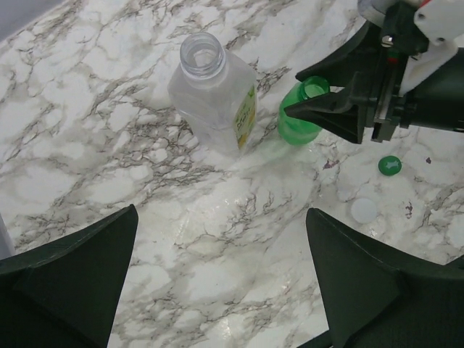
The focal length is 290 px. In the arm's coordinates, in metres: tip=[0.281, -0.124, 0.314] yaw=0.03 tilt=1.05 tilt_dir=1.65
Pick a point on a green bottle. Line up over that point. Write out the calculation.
Green bottle: at (297, 132)
Spot straight below the gripper: (246, 222)
Gap right in the image ≈ 0.067 m
Gap up in the image ≈ 0.105 m
Image right, in the arm's axes = (cos(yaw), sin(yaw)) = (cos(0.03), sin(0.03)) = (1.000, 0.030)
Image up, in the arm's axes = (-sin(yaw), cos(yaw)) = (-0.030, 1.000)
Move = gap right * image right + gap up * image up = 0.067 * (1.000, 0.030) + 0.105 * (-0.030, 1.000) = (0.064, 0.107) m
Goal = tip + move = (0.281, -0.124) + (0.064, 0.107) = (0.345, -0.017) m
Distance to move = sqrt(0.064^2 + 0.107^2) = 0.125 m
Lined up before the move (within 0.02 m)? 0.125 >= 0.02, so no
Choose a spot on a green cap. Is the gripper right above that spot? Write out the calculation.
Green cap: at (390, 166)
Spot straight below the gripper: (246, 222)
Gap right in the image ≈ 0.217 m
Gap up in the image ≈ 0.082 m
Image right, in the arm's axes = (cos(yaw), sin(yaw)) = (cos(0.03), sin(0.03)) = (1.000, 0.030)
Image up, in the arm's axes = (-sin(yaw), cos(yaw)) = (-0.030, 1.000)
Move = gap right * image right + gap up * image up = 0.217 * (1.000, 0.030) + 0.082 * (-0.030, 1.000) = (0.215, 0.089) m
Goal = tip + move = (0.281, -0.124) + (0.215, 0.089) = (0.496, -0.035) m
Distance to move = sqrt(0.215^2 + 0.089^2) = 0.233 m
Lined up (within 0.02 m)? 0.233 >= 0.02, so no
